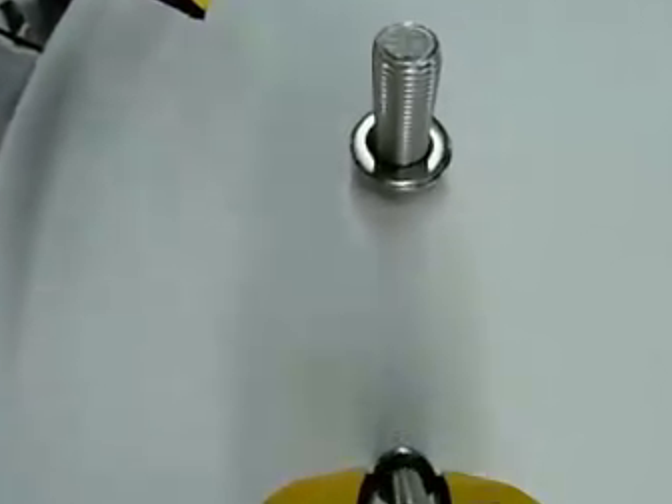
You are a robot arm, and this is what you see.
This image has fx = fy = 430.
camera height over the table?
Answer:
14.6 cm.
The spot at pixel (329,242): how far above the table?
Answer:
0.0 cm.
